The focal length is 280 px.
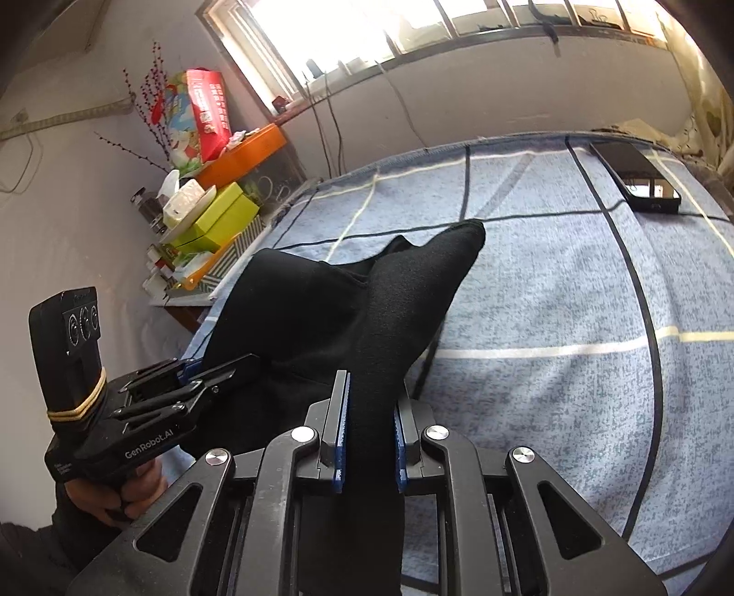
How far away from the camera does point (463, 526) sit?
4.5 cm

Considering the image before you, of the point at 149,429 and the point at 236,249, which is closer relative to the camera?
the point at 149,429

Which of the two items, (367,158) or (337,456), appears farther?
(367,158)

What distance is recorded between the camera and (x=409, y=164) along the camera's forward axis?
1.382ft

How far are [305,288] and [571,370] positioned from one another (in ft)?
0.616

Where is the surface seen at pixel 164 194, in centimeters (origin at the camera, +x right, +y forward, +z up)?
(-48.8, 51.6, 27.3)

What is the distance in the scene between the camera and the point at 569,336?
15.1 centimetres

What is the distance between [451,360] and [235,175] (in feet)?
2.272

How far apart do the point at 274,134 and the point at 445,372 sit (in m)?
0.755

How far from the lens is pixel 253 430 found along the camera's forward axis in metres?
0.157

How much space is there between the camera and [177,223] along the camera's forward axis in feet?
1.615

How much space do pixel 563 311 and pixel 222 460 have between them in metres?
0.209

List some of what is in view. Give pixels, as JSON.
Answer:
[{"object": "dark rectangular phone", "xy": [642, 177]}]

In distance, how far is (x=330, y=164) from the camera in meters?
0.730

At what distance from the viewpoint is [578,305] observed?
0.159m

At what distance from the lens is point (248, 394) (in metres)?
0.172

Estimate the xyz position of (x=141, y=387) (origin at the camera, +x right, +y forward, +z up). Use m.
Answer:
(-0.165, 0.154, -0.059)
